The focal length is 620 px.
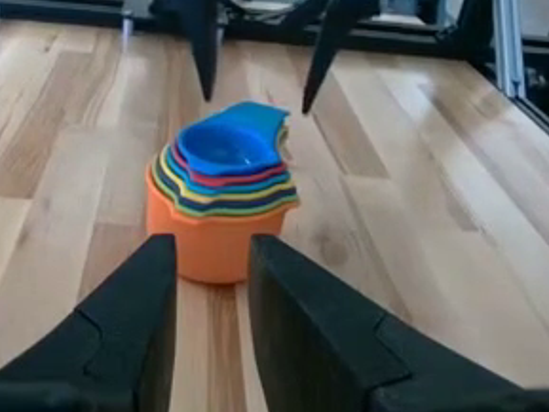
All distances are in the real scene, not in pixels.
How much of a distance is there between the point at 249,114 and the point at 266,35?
1.233ft

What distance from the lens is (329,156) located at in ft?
1.71

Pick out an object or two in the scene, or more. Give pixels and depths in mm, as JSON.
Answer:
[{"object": "measuring cups", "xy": [221, 192], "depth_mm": 323}]

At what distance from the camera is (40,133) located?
0.47 m

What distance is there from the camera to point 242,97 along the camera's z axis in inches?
23.38

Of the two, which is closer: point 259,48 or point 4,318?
point 4,318

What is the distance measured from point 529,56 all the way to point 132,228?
59.7 cm

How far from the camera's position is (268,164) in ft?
1.12

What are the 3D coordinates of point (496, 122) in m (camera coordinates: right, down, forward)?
(0.212, -0.083, 0.640)

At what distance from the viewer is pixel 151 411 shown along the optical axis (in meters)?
0.06

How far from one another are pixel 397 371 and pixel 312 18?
28.65 inches

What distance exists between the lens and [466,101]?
679 mm

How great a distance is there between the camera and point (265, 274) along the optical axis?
0.310 feet

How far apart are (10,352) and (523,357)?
0.27 metres

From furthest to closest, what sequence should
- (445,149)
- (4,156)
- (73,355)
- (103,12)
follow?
(103,12) > (445,149) > (4,156) > (73,355)

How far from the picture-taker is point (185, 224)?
0.32 meters

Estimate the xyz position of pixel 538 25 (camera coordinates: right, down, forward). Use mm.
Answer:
(1418, -995, 3585)

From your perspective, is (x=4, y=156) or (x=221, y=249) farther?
(x=4, y=156)
